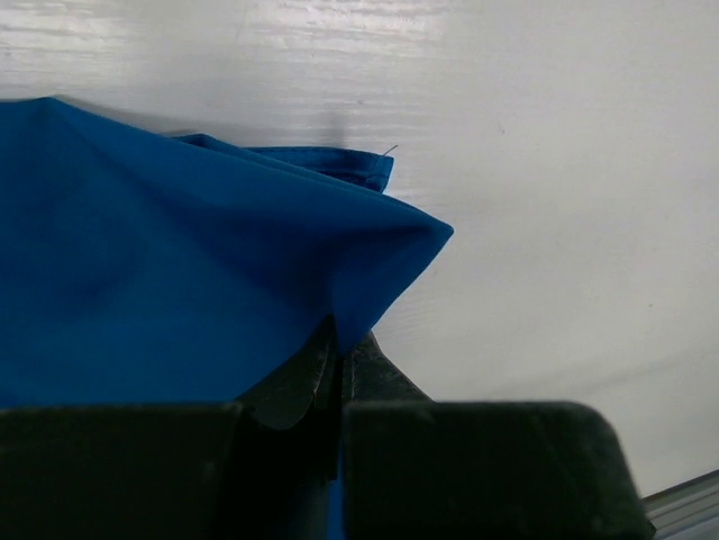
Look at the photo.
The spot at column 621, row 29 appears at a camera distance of 175 mm.
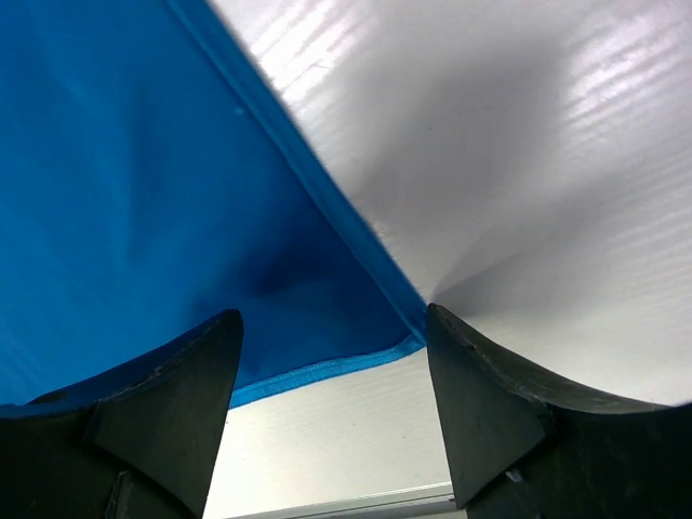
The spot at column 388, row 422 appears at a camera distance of 193 mm.
